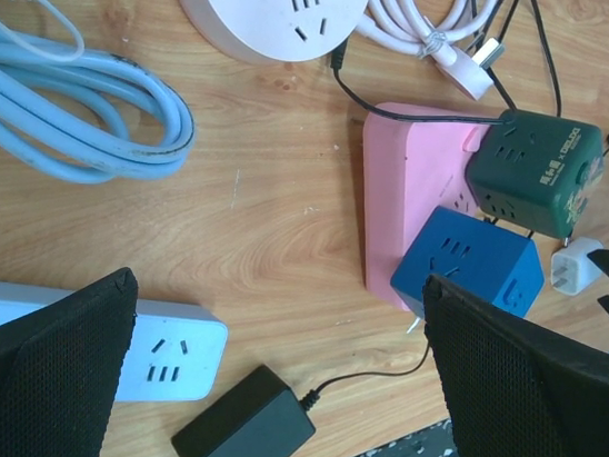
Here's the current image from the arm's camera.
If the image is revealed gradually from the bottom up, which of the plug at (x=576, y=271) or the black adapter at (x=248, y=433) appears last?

the plug

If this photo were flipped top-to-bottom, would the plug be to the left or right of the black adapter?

right

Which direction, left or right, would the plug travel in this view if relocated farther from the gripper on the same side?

right

